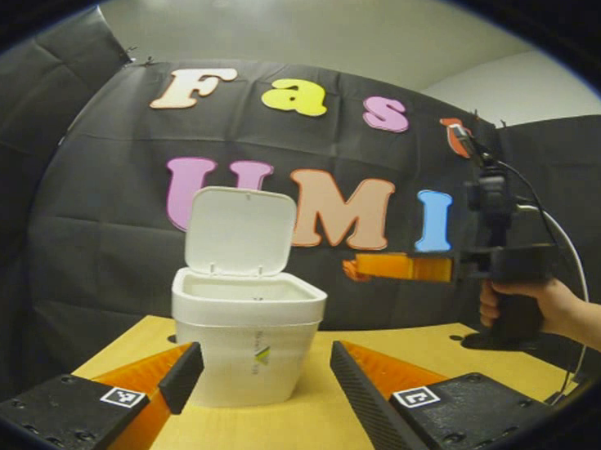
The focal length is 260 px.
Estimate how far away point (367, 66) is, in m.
1.447
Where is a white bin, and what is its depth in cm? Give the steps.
Pixel: (246, 345)
Edge pixels: (171, 295), (326, 299)
Apparent size = sqrt((326 - 171)^2 + (299 - 295)^2) = 155 px
Physical size ≈ 20.4 cm
Distance from the camera = focal length * physical size / apparent size = 260 * 20.4 / 155 = 34.2 cm
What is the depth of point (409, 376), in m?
0.086
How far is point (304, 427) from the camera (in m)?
0.311
